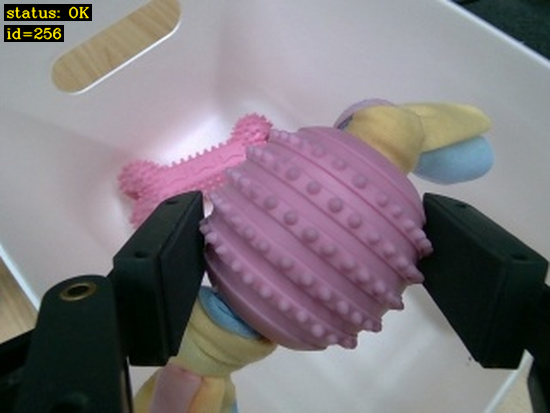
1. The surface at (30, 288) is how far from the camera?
10.8 cm
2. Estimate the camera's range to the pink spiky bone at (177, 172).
25.3 cm
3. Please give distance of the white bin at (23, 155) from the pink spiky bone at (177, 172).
8.8 cm
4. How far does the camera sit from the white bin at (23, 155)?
19.0 cm
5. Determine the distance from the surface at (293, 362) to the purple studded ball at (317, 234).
18.0 cm
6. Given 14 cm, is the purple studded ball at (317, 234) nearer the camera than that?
Yes
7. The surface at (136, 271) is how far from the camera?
6.8 cm
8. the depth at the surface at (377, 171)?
8.2 cm
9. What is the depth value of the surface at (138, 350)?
7.3 cm
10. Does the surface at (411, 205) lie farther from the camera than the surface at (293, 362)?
No
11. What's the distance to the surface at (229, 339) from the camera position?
8.8 cm
